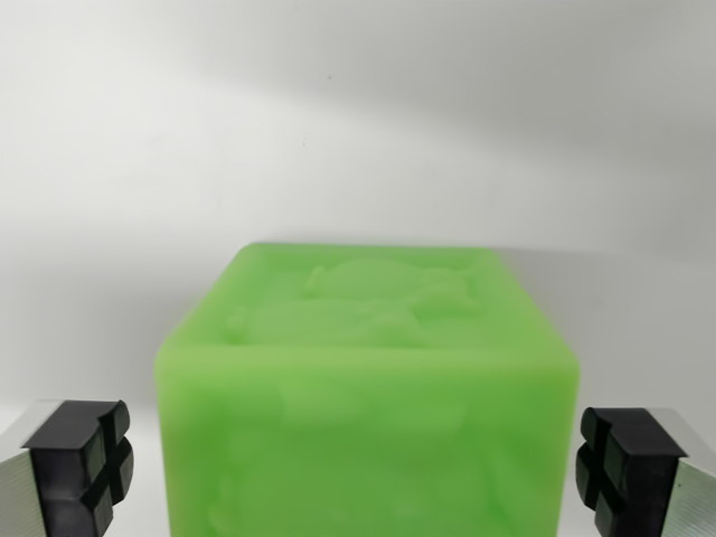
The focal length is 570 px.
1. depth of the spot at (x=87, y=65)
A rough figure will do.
I'd say 4 in.
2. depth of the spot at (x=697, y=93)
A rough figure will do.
I'd say 4 in.
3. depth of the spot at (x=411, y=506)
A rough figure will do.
I'd say 3 in.
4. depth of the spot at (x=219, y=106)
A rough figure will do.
I'd say 4 in.
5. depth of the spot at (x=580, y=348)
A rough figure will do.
I'd say 5 in.
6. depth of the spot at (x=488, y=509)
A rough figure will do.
I'd say 3 in.
